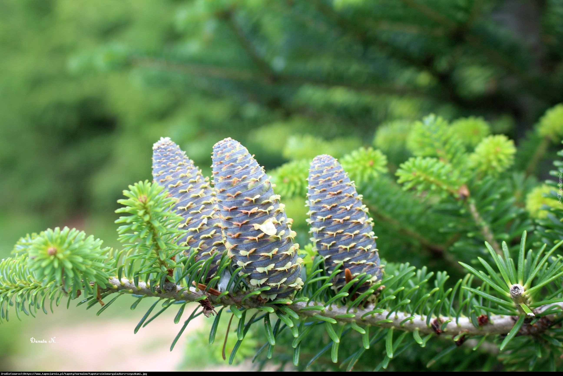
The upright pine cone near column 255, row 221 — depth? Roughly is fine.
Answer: Around 197 millimeters.
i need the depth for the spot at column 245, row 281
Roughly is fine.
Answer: Its depth is about 205 millimeters.
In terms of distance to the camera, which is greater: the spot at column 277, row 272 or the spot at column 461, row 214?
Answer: The spot at column 461, row 214 lies farther out.
